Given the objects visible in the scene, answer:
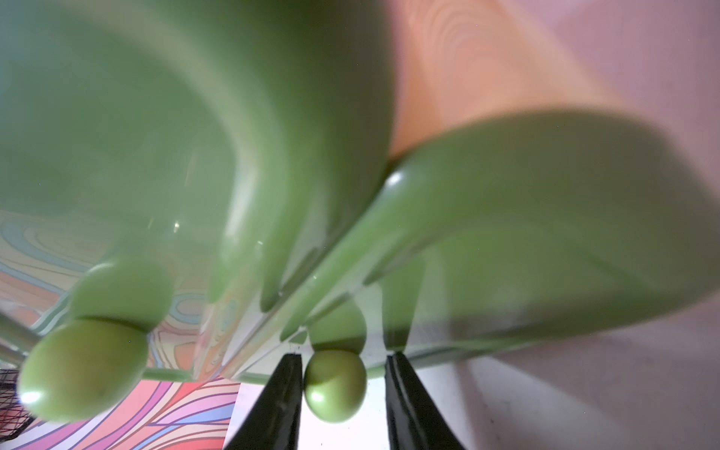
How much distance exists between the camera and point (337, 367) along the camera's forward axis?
9.3 centimetres

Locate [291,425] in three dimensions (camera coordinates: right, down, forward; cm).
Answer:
(-1.9, 6.2, 8.3)

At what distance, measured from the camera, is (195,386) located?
1.670 ft

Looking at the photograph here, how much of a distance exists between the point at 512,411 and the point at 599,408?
23mm

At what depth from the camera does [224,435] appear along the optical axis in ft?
1.718

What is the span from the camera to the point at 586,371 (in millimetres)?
66

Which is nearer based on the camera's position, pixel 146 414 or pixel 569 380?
pixel 569 380

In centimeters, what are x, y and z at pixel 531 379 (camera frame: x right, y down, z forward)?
(5.5, 4.3, 7.6)

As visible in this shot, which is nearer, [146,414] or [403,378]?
[403,378]

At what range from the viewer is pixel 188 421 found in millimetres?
502

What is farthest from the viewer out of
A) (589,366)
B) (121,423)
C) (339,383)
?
(121,423)

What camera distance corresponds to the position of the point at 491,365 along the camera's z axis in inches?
3.41

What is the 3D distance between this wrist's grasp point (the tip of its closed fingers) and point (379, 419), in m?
0.050

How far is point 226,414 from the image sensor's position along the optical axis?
20.71 inches

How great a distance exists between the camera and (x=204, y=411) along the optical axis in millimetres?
512

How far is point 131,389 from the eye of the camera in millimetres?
78

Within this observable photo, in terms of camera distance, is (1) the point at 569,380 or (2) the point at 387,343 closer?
(1) the point at 569,380

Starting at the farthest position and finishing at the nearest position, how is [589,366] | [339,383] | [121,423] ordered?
1. [121,423]
2. [339,383]
3. [589,366]

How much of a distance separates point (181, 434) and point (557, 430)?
2.188 ft

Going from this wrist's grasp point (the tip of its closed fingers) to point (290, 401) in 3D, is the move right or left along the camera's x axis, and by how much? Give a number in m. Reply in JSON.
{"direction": "left", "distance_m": 0.019}

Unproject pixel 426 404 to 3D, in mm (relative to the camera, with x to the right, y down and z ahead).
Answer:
(21, 44, 66)

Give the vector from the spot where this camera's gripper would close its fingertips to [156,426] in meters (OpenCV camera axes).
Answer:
(-0.368, 0.311, 0.387)

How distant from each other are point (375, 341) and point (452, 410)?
0.126ft

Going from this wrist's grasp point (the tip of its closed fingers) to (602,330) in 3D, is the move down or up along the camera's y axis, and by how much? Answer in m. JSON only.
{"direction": "up", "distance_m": 0.026}

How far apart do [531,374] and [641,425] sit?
23 millimetres

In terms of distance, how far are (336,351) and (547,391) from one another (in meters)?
0.067
